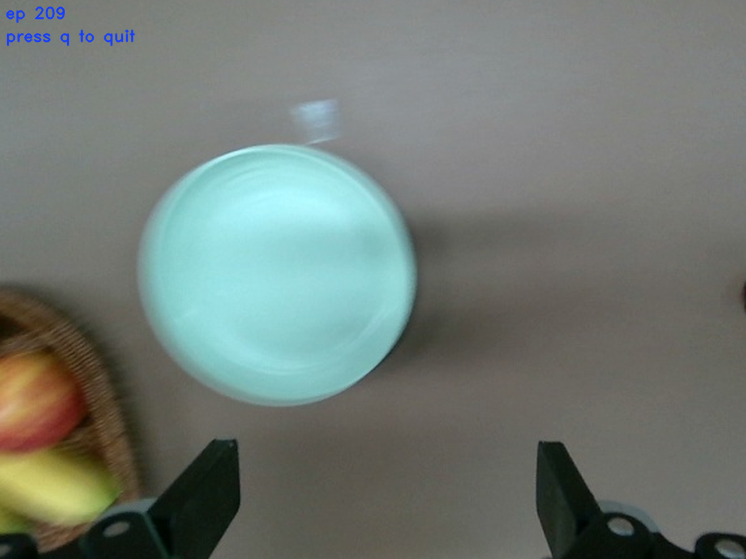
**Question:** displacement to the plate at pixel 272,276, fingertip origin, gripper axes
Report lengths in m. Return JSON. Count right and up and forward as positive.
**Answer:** {"right_m": -0.107, "up_m": 0.029, "forward_m": 0.236}

